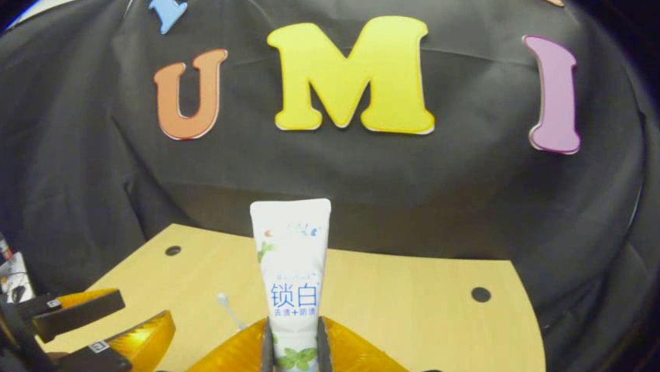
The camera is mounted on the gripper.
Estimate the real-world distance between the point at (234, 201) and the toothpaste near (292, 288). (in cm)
My estimate is 63 cm.

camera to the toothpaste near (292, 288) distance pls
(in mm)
Approximately 117 mm.

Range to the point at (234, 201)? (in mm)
It's about 687 mm away.

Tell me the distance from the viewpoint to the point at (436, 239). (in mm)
I'd say 574 mm.

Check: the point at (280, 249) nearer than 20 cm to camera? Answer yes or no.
yes

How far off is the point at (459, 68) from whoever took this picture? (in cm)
The depth is 41 cm.

